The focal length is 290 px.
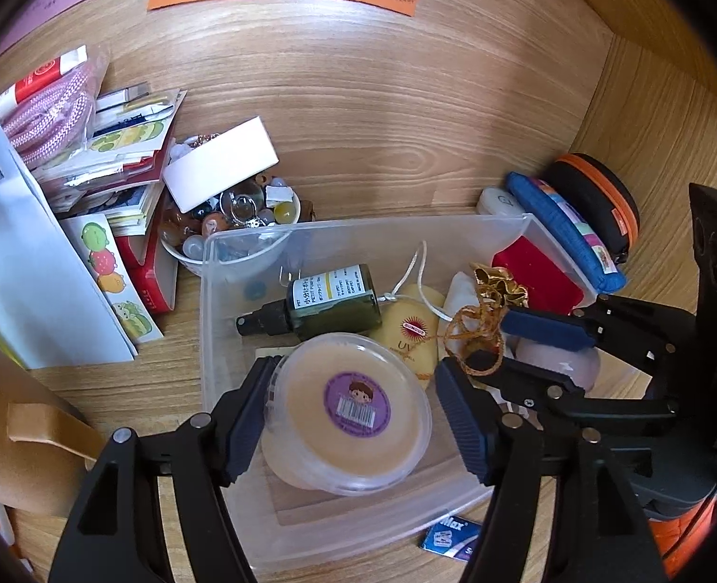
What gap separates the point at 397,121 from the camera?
0.24m

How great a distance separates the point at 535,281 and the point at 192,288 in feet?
0.89

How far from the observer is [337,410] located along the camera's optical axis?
4.19 inches

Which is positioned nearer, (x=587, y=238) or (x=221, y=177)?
(x=221, y=177)

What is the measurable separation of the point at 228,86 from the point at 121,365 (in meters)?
0.22

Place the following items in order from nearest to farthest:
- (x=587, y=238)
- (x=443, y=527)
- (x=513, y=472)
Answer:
(x=513, y=472) → (x=443, y=527) → (x=587, y=238)

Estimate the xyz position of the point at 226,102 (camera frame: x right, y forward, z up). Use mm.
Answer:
(-102, 175, 147)

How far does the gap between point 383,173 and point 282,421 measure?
25.7cm

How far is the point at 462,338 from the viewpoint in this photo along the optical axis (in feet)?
0.49

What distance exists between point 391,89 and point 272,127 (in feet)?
0.36

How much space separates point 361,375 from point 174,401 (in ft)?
0.43

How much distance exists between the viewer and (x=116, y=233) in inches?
4.57

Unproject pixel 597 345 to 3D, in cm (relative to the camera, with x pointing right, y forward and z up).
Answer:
(13.1, 11.8, -3.0)

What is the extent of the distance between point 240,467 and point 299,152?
240 millimetres

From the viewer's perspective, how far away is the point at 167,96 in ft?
0.41

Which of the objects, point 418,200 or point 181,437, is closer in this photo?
point 181,437

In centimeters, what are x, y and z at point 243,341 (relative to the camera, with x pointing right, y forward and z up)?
(-7.9, 18.8, -3.4)

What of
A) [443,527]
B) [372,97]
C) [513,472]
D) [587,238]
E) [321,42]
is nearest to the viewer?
[513,472]

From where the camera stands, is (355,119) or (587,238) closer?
(355,119)

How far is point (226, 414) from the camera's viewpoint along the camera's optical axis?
78mm

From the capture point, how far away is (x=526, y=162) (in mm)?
330

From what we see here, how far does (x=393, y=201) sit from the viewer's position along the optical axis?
1.031 feet

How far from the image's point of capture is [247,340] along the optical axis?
0.19 m
